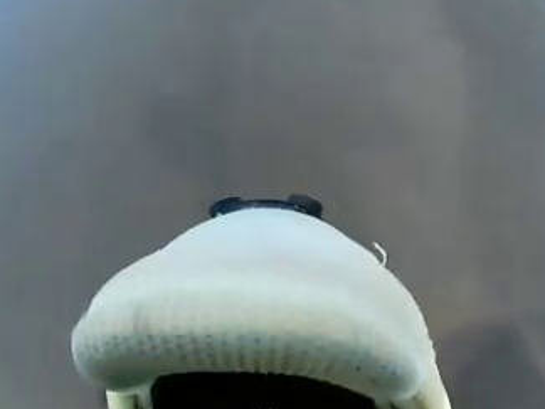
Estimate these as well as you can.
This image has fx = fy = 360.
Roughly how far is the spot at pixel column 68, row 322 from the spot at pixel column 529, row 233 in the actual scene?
about 23.2 cm

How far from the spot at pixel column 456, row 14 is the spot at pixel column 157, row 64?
about 19.5 cm

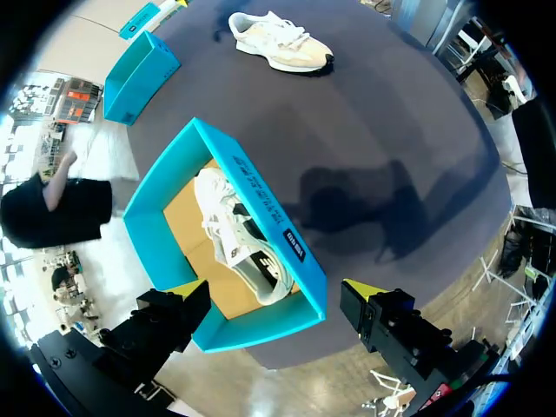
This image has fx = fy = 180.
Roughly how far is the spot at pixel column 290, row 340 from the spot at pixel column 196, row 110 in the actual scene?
about 65.9 cm

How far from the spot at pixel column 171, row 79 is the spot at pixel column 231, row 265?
about 62.6 cm

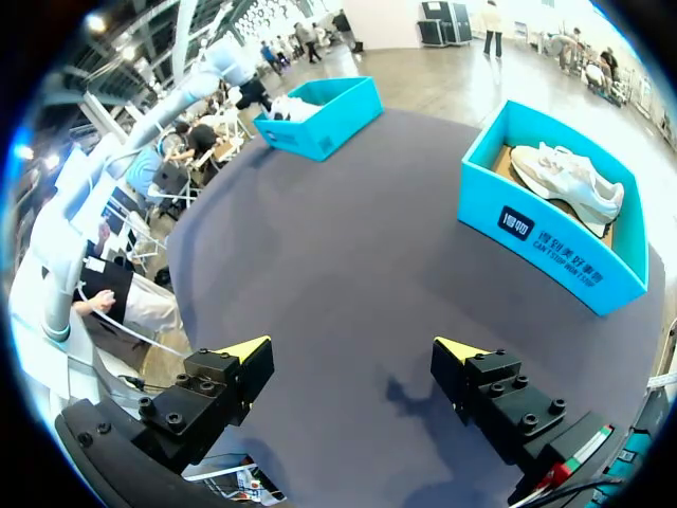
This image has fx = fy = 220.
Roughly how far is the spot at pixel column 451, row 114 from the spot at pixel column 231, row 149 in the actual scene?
about 232.0 cm

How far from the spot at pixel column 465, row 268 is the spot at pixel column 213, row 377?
about 37.1 cm

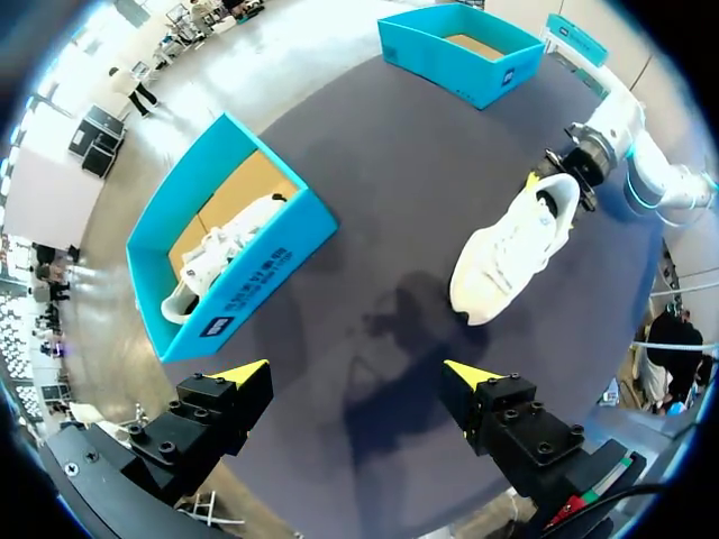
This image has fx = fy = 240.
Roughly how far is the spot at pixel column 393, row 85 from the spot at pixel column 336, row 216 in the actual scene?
about 36.0 cm

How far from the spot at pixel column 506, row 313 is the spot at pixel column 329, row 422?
about 34.9 cm

